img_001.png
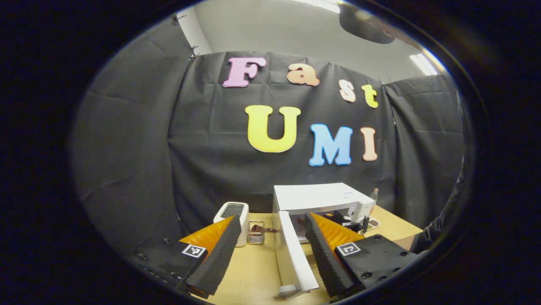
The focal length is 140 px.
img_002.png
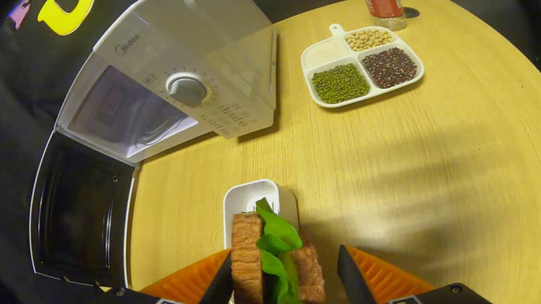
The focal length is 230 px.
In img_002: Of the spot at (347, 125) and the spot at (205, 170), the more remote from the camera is the spot at (205, 170).
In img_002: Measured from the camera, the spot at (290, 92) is 310mm away.
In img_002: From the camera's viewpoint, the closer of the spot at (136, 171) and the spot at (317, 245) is the spot at (317, 245).
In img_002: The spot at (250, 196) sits 245mm from the camera.
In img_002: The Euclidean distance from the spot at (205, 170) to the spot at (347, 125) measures 225mm.
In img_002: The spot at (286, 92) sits 315mm from the camera.
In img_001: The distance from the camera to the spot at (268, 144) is 811mm.
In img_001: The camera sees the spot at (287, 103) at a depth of 831mm.
